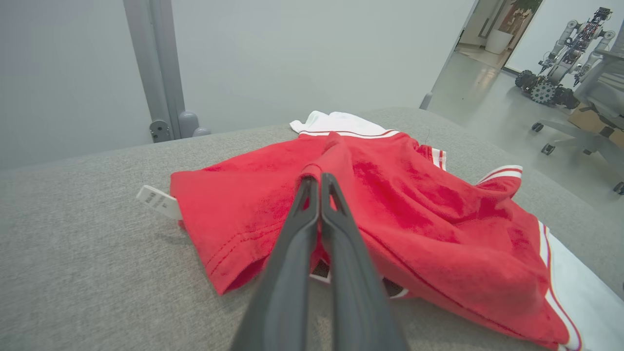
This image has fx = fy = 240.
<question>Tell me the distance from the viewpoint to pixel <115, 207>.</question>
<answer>Approximately 15.8 centimeters.</answer>
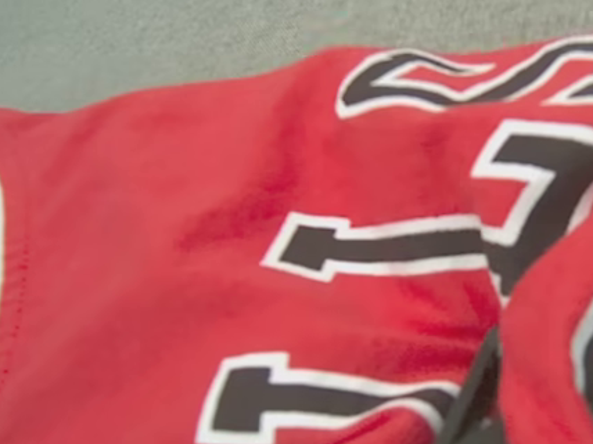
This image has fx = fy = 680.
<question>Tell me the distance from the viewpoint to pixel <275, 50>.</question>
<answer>Approximately 20.9 centimeters.</answer>
